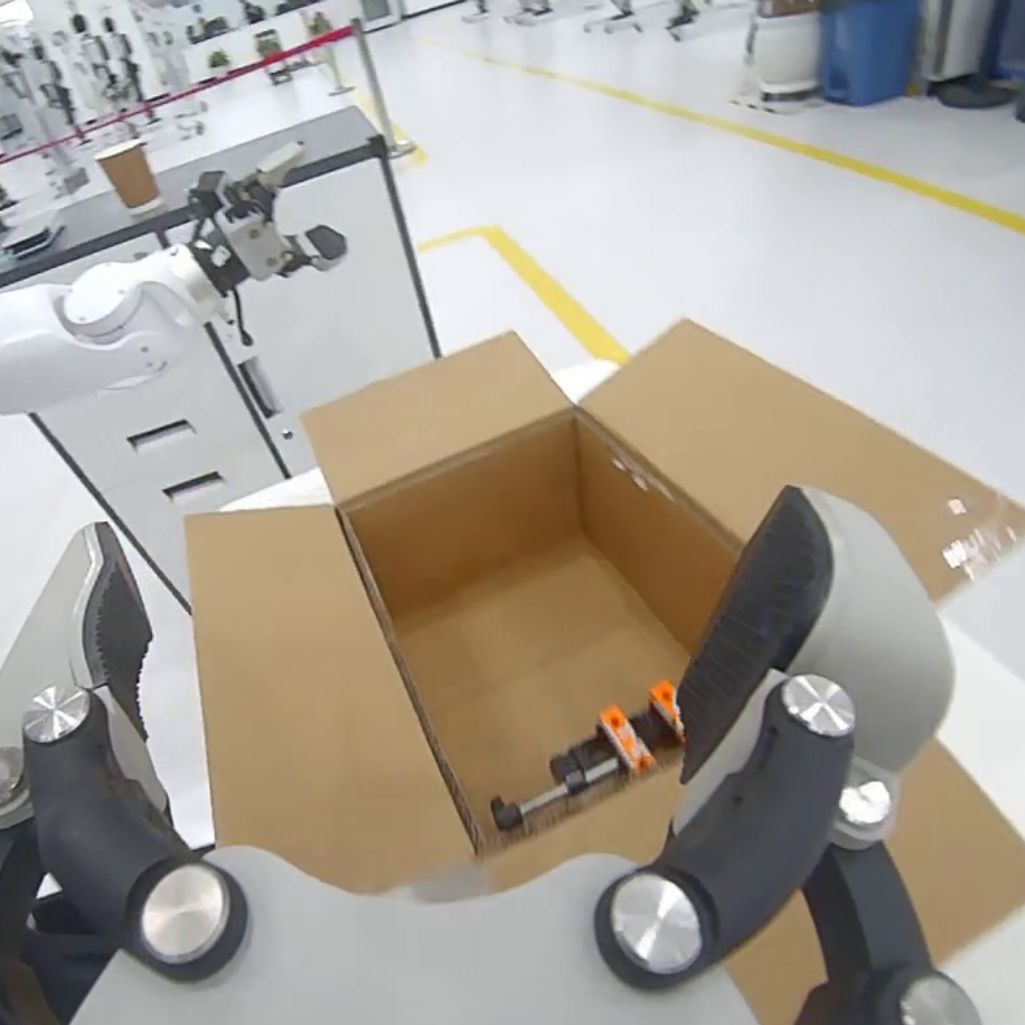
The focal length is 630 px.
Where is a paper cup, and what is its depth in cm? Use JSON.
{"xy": [129, 180], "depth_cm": 93.1}
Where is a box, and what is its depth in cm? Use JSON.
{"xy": [466, 491], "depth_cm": 55.8}
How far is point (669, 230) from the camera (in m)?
2.422
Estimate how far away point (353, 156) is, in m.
0.924
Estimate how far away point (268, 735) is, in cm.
33.7
